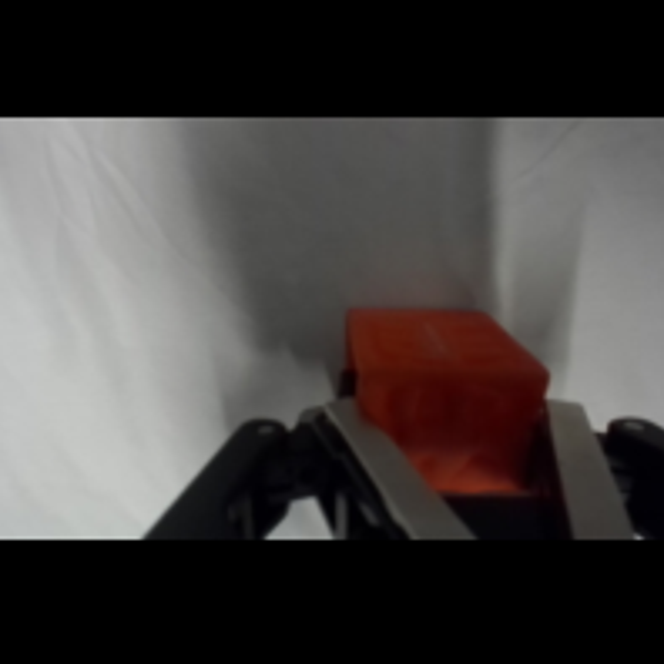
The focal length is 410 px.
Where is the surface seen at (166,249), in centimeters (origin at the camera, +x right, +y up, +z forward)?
(-6.1, 3.0, 15.1)

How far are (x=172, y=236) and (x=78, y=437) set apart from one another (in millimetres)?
101

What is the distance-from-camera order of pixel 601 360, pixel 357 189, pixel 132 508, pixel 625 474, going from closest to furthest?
pixel 625 474, pixel 357 189, pixel 601 360, pixel 132 508

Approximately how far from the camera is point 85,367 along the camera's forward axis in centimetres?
16.7

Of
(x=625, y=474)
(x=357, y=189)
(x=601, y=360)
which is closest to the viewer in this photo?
(x=625, y=474)

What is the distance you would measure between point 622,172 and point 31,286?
221 millimetres

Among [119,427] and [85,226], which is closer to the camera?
[85,226]

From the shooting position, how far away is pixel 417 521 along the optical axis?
7.3 centimetres

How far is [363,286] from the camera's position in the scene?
15.6cm

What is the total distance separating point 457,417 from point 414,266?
0.07 m

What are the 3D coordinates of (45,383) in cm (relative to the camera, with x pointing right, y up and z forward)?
(-11.9, -2.2, 16.9)

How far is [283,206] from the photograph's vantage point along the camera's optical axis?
0.15m

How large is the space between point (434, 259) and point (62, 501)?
20.0 centimetres

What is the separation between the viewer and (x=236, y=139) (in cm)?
13.8

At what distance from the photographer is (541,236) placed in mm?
151

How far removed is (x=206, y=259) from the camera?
152mm

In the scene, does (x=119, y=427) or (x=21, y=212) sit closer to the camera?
(x=21, y=212)

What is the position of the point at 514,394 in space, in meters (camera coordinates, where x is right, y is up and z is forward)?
(0.047, -0.016, 0.105)

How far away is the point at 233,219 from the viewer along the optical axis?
0.15 metres

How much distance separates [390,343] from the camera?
12.0 centimetres

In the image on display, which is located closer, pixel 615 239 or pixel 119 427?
pixel 615 239

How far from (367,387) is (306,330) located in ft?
0.21
